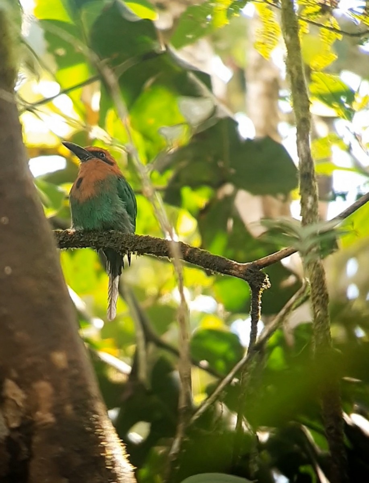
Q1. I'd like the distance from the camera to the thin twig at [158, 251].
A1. About 123cm

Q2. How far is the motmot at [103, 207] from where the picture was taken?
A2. About 155cm

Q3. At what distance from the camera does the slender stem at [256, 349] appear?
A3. About 119cm

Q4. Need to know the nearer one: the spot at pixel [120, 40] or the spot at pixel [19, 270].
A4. The spot at pixel [19, 270]

